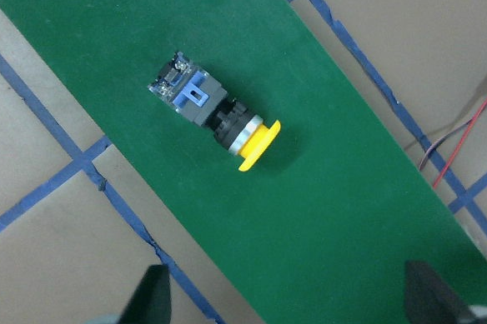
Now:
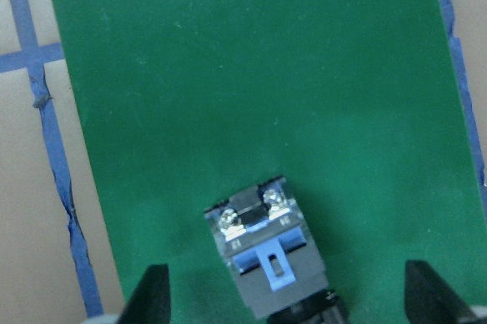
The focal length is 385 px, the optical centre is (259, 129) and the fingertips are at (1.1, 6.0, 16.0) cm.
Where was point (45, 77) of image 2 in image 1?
[96, 169]
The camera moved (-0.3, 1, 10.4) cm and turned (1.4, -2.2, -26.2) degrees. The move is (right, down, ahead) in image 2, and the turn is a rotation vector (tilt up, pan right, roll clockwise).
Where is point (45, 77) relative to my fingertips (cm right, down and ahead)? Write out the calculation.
Same point in image 1: (96, 169)
Lens distortion: small
Corrected for the turn = (96, 169) rotated by (-1.4, 2.2, 26.2) degrees = (110, 106)
Disparity in x = 110 - 45 = 65 px
Pixels from centre = 110 - 259 = -149 px
Depth = (focal length * move right - pixels from centre * move ahead) / disparity = (385 * (-0.3) - (-149) * 10.4) / 65 = (-115.5 - (-1549.6)) / 65 = 1434.1 / 65 = 22.1 cm
Right of the camera = (x - centre x) * depth / focal length = (45 - 259) * 22.1 / 385 = -12.3 cm
Down from the camera = (y - centre y) * depth / focal length = (77 - 129) * 22.1 / 385 = -3.0 cm
Offset = (right, down, depth) - fingertips = (-12.3, -3.0, 22.1) - (1.1, 6.0, 16.0) = (-13.4, -9.0, 6.1) cm
Between the fingers? no
